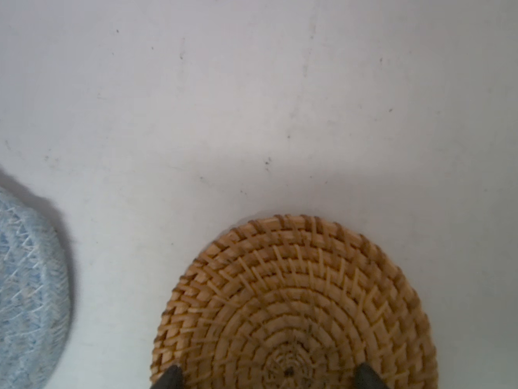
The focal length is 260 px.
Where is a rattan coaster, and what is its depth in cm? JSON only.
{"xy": [294, 281], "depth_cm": 9.6}
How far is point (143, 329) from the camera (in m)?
0.10
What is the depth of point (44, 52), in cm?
10.5
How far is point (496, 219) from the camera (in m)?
0.10
